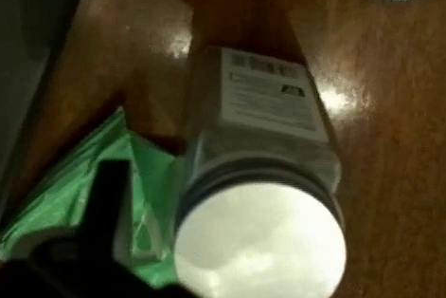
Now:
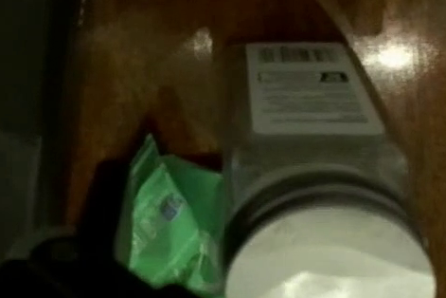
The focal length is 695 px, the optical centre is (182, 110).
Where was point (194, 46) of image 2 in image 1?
[174, 39]
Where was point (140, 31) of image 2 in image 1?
[131, 15]
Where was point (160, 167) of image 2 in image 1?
[124, 137]
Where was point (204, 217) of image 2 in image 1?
[151, 190]
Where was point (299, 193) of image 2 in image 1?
[253, 172]
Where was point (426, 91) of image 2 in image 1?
[363, 123]
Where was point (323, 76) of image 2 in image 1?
[284, 87]
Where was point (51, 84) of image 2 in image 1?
[56, 41]
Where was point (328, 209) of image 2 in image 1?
[273, 188]
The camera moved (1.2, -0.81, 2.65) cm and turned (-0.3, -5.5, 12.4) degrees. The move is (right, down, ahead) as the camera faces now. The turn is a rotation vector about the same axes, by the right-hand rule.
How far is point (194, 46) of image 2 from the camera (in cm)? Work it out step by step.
In image 1: (174, 39)
Lens distortion: small
Corrected for the turn = (174, 39) rotated by (0.3, 5.5, -12.4) degrees = (225, 31)
Shift in x = 225 - 194 = 31 px
Pixels from centre = 225 - 182 = 43 px
Depth = (focal length * move right - pixels from centre * move ahead) / shift = (695 * 1.2 - 43 * 2.65) / 31 = (834 - 113.95) / 31 = 720.05 / 31 = 23.2 cm
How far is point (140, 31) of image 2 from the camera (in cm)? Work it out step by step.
In image 1: (131, 15)
Lens distortion: small
Corrected for the turn = (131, 15) rotated by (0.3, 5.5, -12.4) degrees = (178, 18)
Shift in x = 178 - 140 = 38 px
Pixels from centre = 178 - 182 = -4 px
Depth = (focal length * move right - pixels from centre * move ahead) / shift = (695 * 1.2 - (-4) * 2.65) / 38 = (834 - (-10.6)) / 38 = 844.6 / 38 = 22.2 cm
